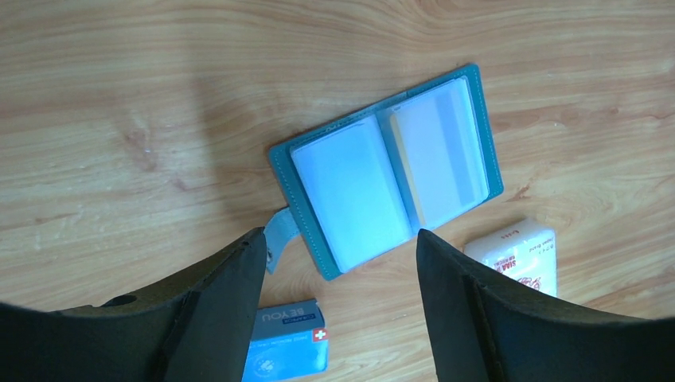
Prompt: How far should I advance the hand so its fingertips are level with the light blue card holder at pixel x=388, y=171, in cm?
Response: Around 7.9cm

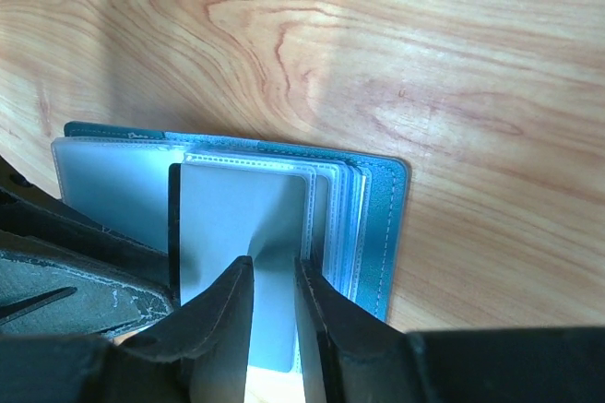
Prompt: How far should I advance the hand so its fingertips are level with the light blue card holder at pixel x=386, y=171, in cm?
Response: Around 1.7cm

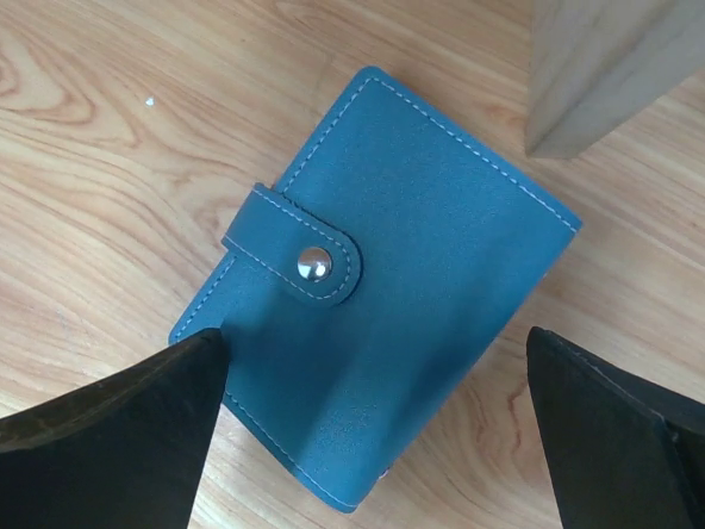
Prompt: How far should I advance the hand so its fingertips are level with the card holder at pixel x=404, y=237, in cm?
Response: Around 1.5cm

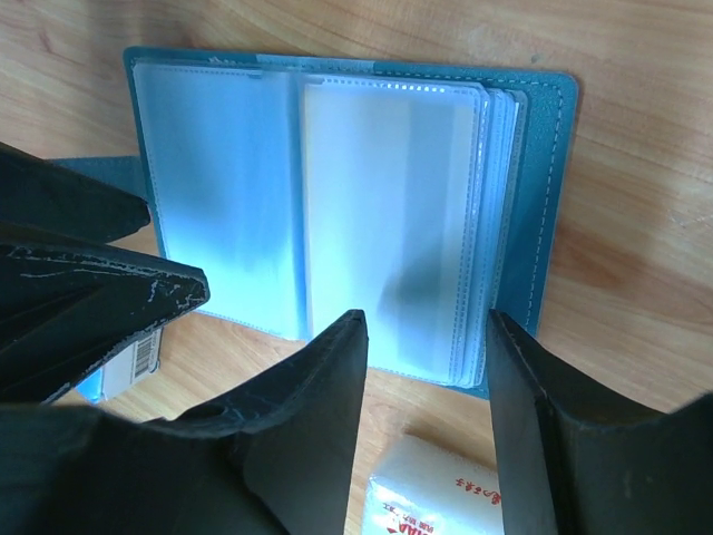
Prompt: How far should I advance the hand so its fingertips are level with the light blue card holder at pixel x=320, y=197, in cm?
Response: Around 3.4cm

